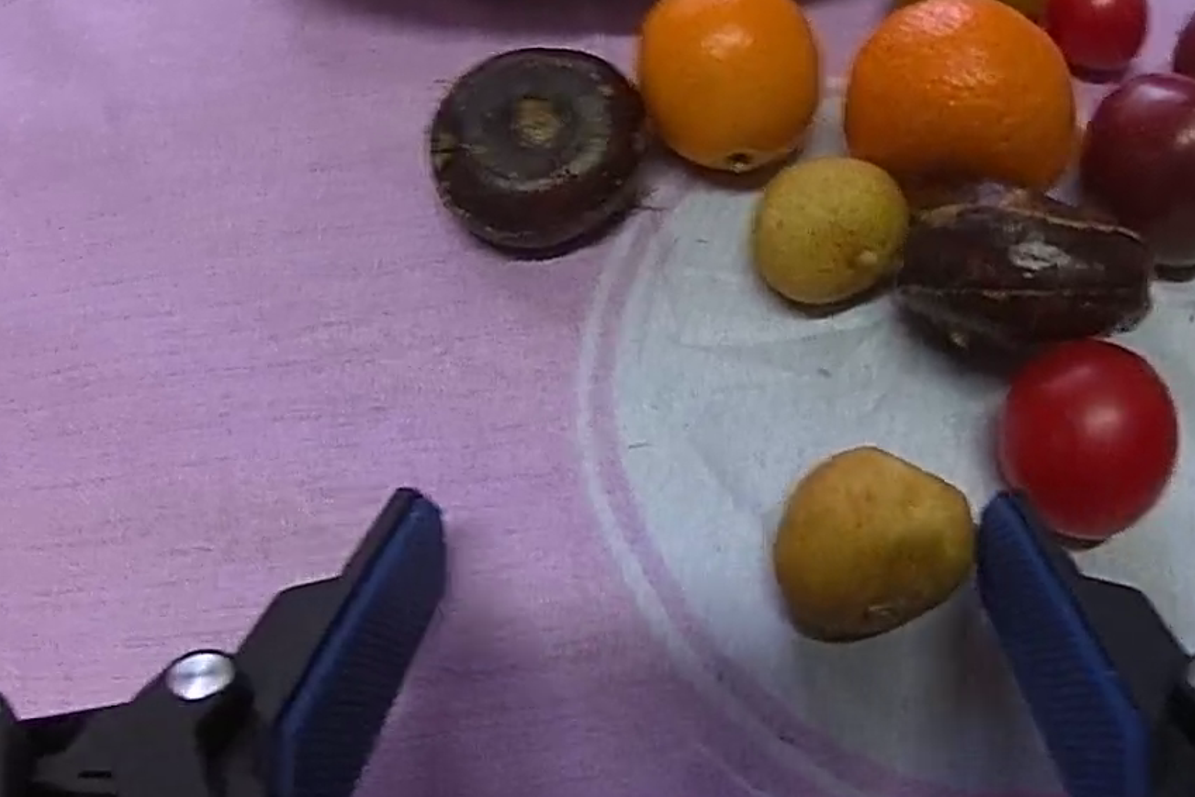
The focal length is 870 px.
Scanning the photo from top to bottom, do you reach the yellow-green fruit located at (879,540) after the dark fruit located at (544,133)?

yes

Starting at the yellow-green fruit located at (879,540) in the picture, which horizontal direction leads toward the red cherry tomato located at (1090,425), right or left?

right

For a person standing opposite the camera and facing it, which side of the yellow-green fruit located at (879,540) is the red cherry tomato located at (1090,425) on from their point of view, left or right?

left

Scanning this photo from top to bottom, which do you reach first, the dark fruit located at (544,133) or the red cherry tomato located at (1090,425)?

the dark fruit

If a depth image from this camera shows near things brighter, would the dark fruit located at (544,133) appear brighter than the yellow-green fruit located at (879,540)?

no

